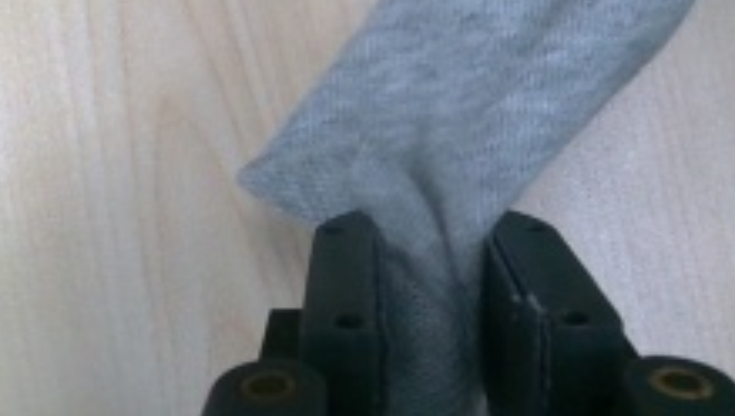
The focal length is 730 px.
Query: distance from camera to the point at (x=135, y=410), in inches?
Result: 5.6 in
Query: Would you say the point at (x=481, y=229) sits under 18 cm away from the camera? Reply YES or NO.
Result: YES
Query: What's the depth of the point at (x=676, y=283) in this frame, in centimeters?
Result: 13.5 cm
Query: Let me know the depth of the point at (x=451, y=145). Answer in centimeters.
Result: 11.5 cm
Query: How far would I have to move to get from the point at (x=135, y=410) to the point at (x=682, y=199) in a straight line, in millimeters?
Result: 112 mm
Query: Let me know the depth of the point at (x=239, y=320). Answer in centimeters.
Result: 14.1 cm
